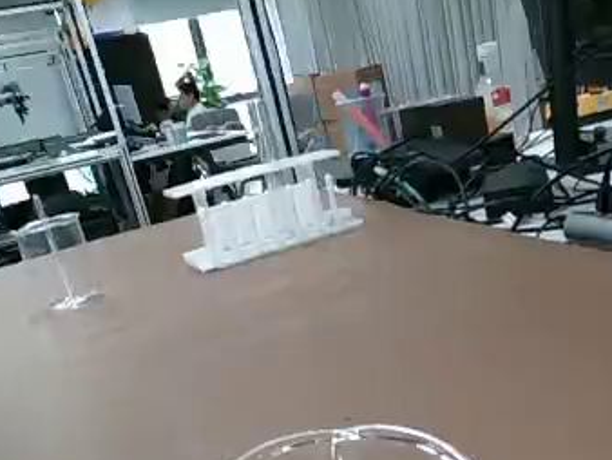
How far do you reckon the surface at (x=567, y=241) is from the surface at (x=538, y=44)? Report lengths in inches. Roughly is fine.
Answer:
22 inches
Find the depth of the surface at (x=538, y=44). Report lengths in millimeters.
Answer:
1131 millimeters
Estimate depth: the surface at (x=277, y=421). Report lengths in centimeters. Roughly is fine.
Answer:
43 centimeters
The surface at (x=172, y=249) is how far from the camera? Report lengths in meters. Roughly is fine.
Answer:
1.06 meters
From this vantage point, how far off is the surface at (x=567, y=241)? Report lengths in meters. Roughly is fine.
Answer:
0.67 meters
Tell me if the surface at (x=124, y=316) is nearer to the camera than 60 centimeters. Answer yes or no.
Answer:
no
